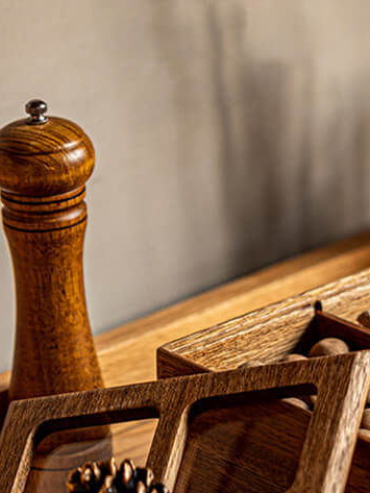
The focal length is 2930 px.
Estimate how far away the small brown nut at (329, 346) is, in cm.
180.5
